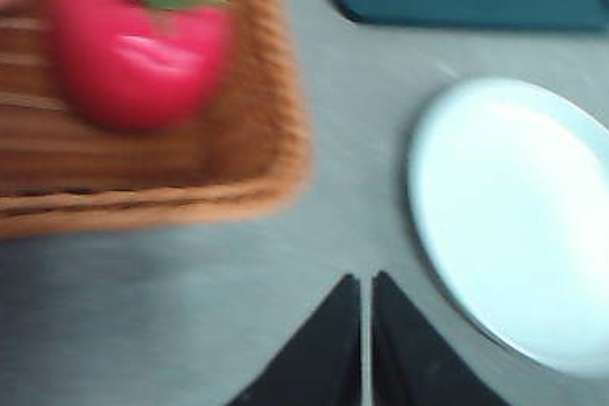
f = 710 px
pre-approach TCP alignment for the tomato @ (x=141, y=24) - left 9.5 cm; up 0.5 cm
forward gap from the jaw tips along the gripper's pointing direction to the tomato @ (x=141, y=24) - 18.8 cm
